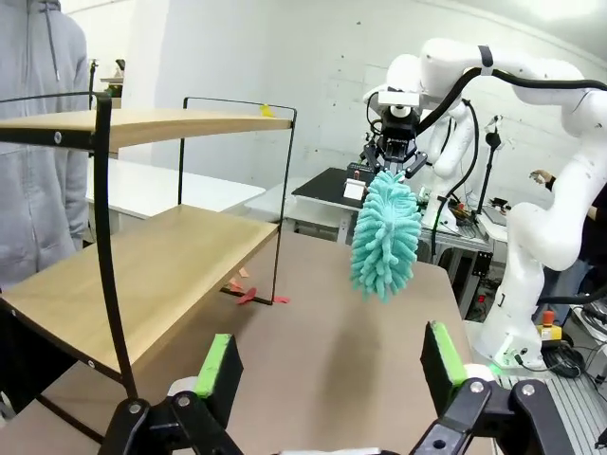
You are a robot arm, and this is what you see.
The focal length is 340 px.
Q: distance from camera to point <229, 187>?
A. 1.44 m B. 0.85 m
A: A
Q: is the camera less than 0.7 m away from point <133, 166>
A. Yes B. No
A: B
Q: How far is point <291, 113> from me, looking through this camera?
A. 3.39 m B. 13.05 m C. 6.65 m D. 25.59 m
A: A
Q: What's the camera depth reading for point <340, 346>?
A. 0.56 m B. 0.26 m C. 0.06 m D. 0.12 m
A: A
